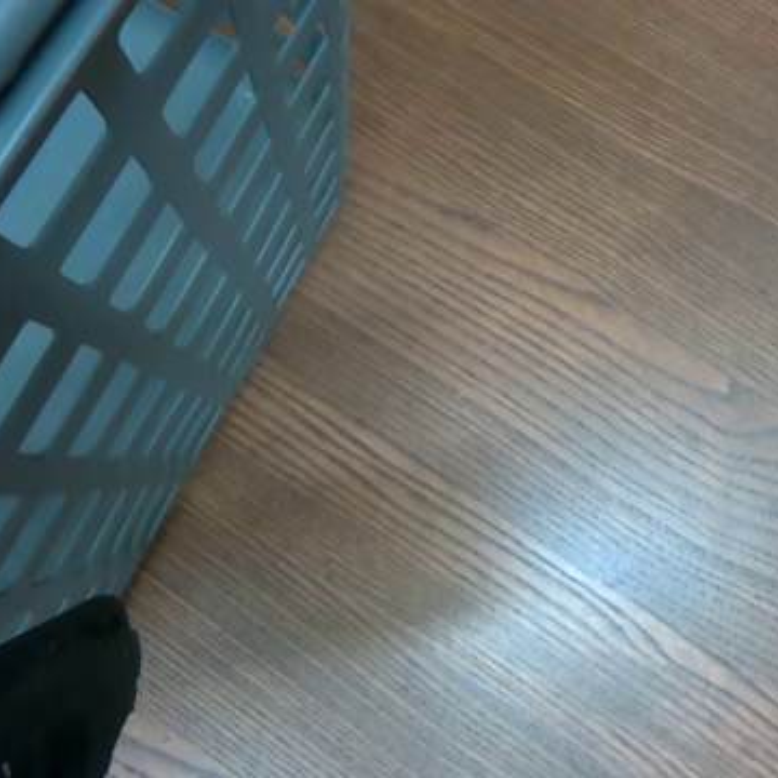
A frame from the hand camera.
Looking through the camera, the grey slatted basket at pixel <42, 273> is about 114 millimetres away.
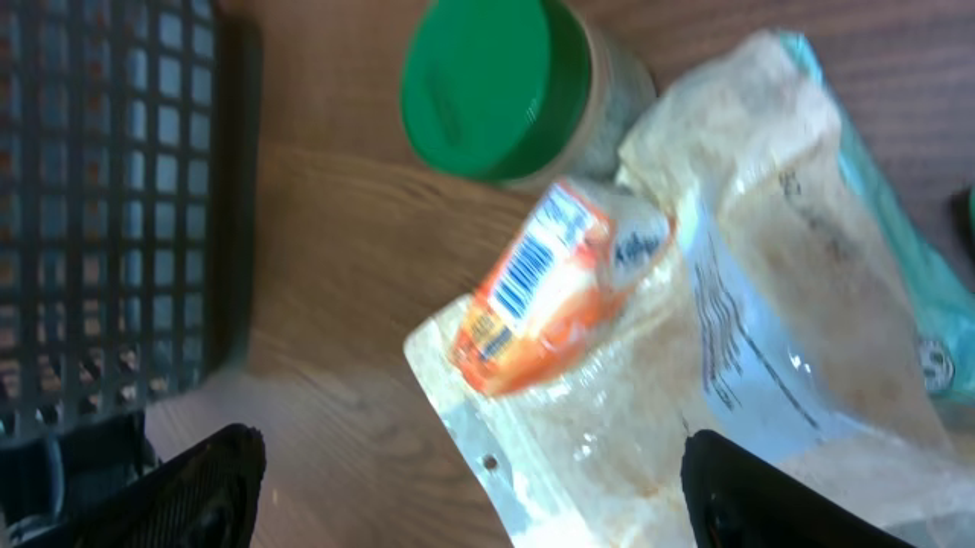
Looking through the camera, the green cap at pixel <495, 76> is about 150 millimetres away.
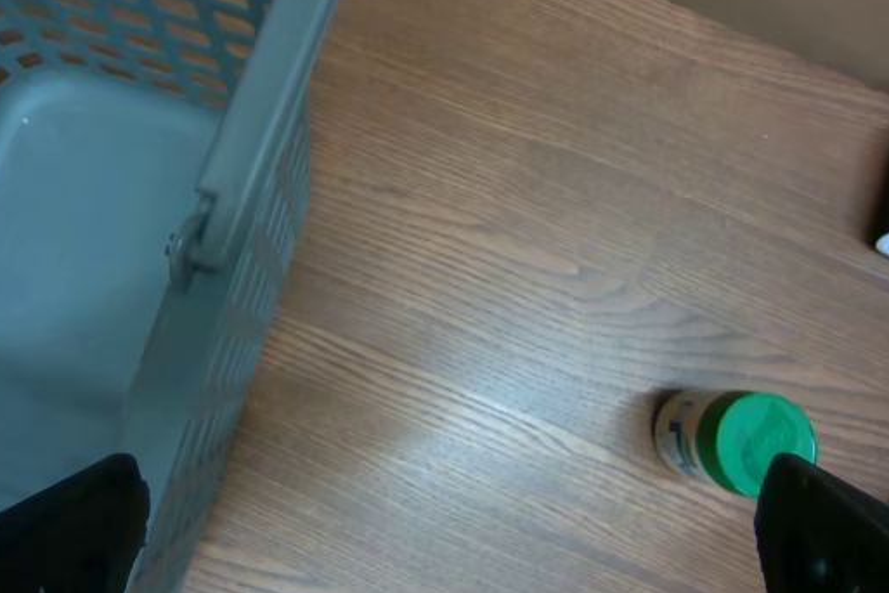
Looking through the camera, the basket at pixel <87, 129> is about 419 millimetres away.
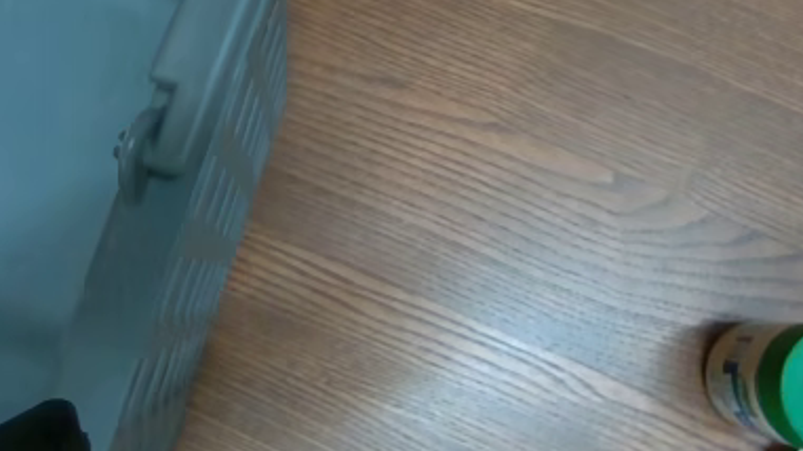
Looking through the camera, the green-lidded jar is about 342 millimetres away.
